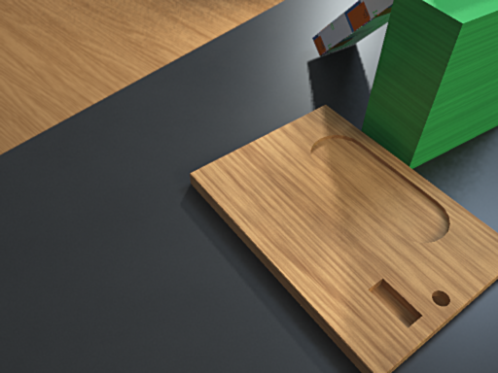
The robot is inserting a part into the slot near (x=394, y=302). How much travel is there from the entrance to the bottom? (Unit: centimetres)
0.7
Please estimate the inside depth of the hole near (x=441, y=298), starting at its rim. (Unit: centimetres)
0.6
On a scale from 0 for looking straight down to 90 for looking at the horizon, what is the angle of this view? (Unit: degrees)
42
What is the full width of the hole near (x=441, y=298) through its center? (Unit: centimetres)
1.0
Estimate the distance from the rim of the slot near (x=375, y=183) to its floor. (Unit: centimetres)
0.3
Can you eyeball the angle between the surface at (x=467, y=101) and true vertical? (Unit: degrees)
0
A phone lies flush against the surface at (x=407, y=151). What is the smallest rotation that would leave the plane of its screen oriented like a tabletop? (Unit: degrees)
90
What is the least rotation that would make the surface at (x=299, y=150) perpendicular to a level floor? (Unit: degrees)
90
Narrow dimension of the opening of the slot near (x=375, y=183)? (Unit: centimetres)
4.2
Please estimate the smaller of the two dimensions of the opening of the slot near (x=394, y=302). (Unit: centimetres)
1.2
